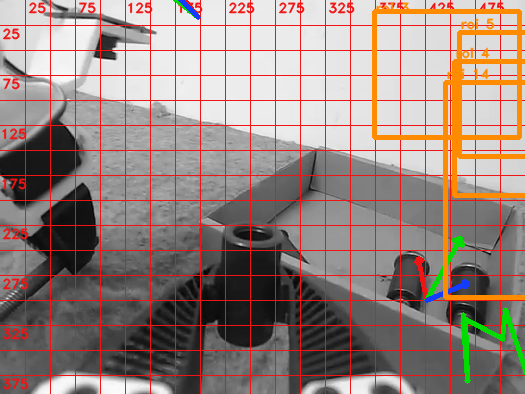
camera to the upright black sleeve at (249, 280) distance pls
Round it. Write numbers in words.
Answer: ten centimetres
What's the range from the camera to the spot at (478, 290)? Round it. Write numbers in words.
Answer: twenty-one centimetres
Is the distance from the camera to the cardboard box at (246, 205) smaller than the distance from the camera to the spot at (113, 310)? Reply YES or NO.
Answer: NO
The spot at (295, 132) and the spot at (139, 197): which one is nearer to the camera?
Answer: the spot at (139, 197)
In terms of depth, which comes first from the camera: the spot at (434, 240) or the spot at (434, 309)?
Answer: the spot at (434, 309)
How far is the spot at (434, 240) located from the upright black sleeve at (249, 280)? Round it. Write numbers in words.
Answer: twenty-two centimetres
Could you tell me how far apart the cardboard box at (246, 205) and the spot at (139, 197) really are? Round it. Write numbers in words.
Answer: eleven centimetres
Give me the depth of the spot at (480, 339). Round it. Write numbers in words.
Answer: fifteen centimetres
